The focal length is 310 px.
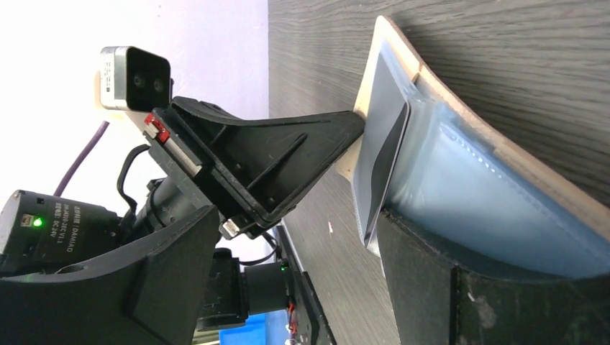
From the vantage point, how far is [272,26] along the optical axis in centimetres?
46.0

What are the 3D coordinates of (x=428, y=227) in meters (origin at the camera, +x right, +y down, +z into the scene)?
(0.049, 0.020, 0.119)

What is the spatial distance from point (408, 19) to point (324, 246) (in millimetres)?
211

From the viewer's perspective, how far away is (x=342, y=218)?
24.7cm

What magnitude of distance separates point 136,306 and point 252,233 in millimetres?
109

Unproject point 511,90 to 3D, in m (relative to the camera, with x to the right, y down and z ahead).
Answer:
(0.065, -0.027, 0.096)

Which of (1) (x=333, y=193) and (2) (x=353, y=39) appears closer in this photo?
(2) (x=353, y=39)

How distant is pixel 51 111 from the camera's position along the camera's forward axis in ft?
1.695

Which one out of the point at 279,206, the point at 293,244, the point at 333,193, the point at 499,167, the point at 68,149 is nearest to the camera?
the point at 499,167

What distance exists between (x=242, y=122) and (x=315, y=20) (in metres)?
0.143

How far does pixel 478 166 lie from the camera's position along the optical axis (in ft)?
0.328

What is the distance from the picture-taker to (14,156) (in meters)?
0.528

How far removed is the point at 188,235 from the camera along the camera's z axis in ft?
0.361

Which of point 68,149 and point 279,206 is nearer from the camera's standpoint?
point 279,206

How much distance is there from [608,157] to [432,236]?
48mm

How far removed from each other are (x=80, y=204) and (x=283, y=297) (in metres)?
0.270

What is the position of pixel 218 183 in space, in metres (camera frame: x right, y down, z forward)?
(-0.050, 0.004, 0.189)

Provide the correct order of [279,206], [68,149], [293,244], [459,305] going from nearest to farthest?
[459,305] → [279,206] → [293,244] → [68,149]

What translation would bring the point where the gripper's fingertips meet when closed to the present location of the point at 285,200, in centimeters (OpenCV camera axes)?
(-0.6, -0.4, 3.3)

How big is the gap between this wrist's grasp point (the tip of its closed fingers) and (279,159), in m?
0.046

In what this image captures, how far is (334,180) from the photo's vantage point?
0.257 metres

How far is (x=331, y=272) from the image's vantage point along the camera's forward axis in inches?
11.22

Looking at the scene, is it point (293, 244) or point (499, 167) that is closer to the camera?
point (499, 167)

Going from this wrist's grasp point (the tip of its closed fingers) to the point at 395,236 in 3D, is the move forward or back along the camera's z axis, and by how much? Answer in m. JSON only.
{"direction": "back", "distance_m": 0.030}

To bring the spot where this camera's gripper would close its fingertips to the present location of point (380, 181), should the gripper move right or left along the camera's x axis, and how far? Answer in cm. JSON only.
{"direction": "right", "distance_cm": 4.0}

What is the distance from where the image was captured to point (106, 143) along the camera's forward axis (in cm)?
56.0

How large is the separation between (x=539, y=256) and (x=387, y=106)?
0.269 ft
